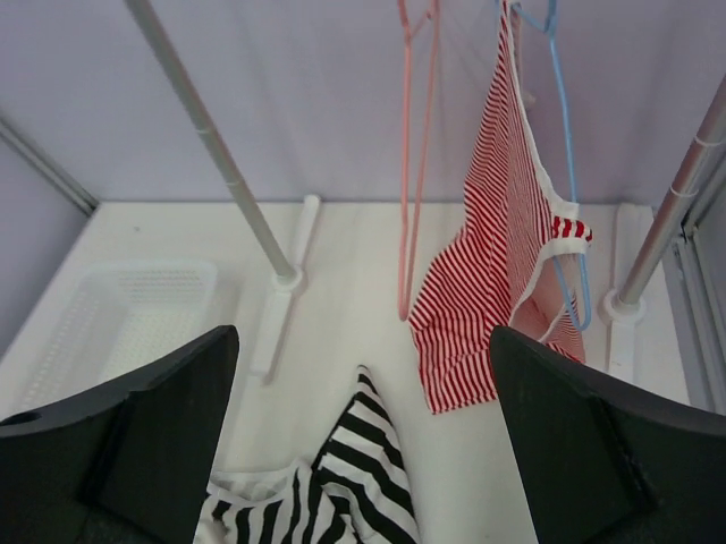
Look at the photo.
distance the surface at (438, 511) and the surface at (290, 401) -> Close to 25.1 cm.
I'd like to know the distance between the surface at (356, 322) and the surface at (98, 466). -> 63.0 cm or so.
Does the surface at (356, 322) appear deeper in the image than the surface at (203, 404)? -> yes
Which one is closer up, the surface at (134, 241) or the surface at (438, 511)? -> The closer one is the surface at (438, 511).
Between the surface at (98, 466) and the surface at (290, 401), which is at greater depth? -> The surface at (290, 401) is more distant.
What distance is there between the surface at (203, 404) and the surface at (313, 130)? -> Somewhere around 65.0 cm.
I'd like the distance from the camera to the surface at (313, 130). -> It's roughly 70.9 cm from the lens.
